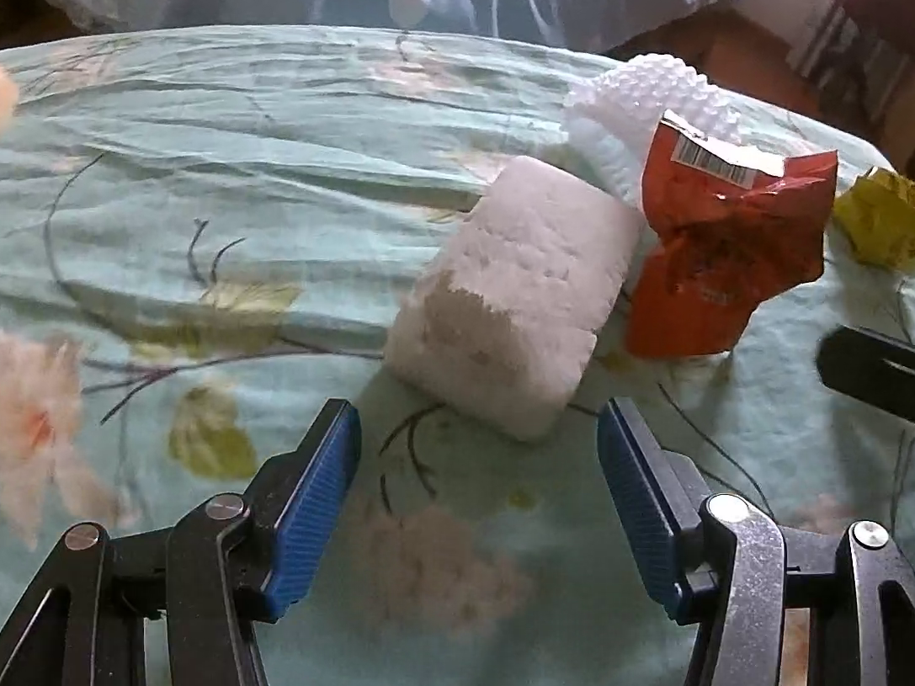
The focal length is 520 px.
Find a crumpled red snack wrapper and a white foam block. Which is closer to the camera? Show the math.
Crumpled red snack wrapper: at (720, 243), depth ≈ 15.1 cm
White foam block: at (511, 304), depth ≈ 12.5 cm
Depths: 12.5 < 15.1
Answer: white foam block
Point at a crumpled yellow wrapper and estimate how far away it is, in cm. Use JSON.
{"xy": [884, 215], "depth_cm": 19.5}
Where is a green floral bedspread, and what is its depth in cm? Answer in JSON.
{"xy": [180, 194], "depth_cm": 16.5}
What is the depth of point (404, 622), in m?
0.097
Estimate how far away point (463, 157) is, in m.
0.203
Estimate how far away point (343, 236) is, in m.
0.166
